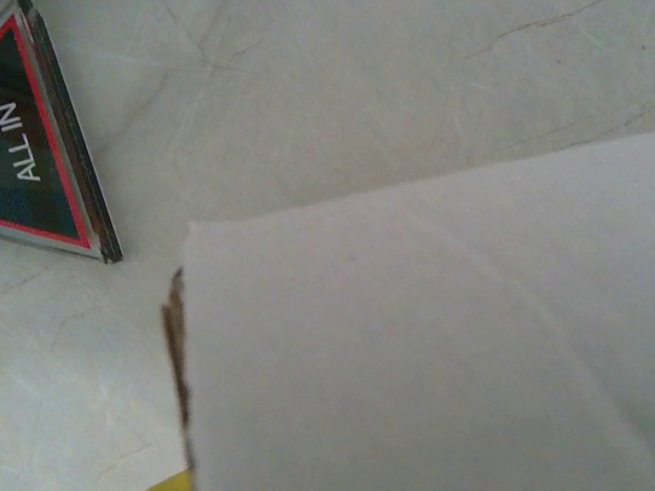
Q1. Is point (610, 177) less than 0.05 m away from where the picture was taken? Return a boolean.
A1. False

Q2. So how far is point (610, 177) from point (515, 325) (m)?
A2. Around 0.047 m.

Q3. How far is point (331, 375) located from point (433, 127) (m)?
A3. approx 0.067 m

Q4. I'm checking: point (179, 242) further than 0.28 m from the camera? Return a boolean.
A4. False

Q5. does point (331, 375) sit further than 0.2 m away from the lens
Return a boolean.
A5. False

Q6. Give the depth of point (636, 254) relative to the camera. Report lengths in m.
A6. Roughly 0.115 m from the viewpoint.

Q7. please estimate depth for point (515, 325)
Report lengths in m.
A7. Close to 0.109 m.

